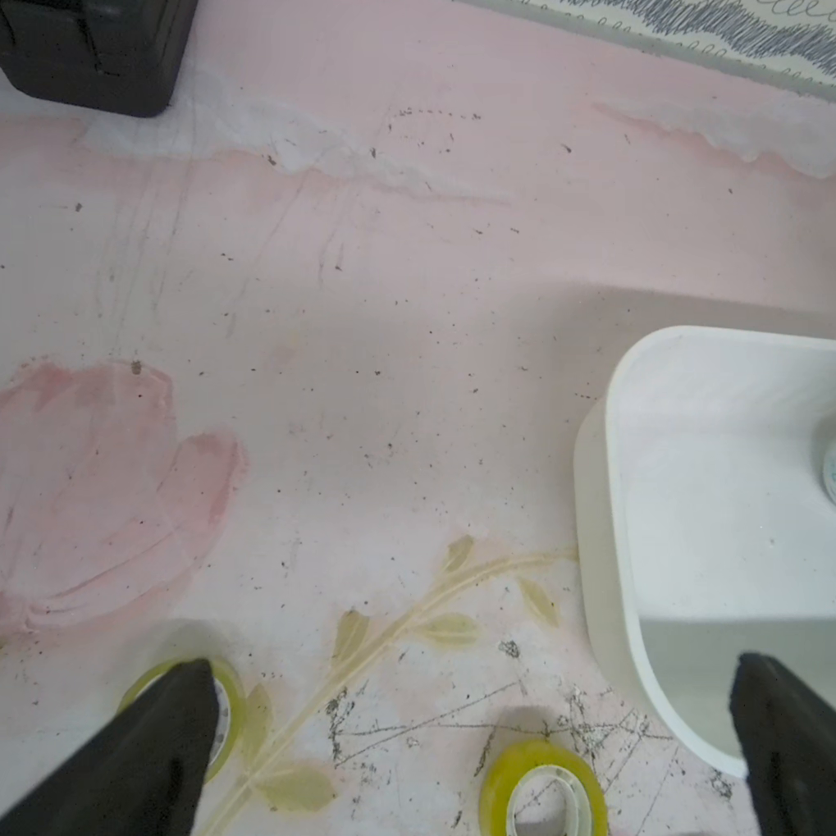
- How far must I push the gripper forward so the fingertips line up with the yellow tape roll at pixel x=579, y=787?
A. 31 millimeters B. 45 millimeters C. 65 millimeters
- C
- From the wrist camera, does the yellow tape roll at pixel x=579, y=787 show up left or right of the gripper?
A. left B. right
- B
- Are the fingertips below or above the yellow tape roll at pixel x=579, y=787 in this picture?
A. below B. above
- B
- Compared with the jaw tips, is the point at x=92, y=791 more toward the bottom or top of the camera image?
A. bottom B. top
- A
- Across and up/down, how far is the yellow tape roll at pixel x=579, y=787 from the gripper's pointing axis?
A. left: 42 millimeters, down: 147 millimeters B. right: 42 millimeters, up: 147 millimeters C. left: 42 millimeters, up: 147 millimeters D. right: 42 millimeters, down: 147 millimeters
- D
